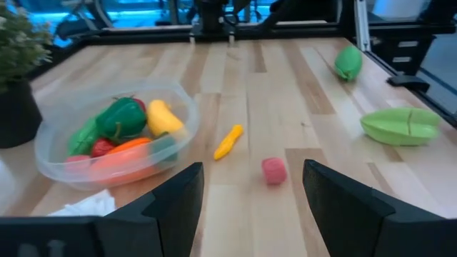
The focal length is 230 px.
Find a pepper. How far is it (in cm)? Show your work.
Location: (121, 121)
Edge pixels: (104, 136), (140, 106)
Apparent size = √((140 − 104)² + (136 − 106)²) = 47 px
True size ≈ 5.4 cm
Distance from the camera = focal length × true size ÷ apparent size = 230 × 5.4 ÷ 47 = 26.4 cm
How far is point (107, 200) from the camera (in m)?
0.225
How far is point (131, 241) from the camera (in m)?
0.046
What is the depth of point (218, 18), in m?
0.619
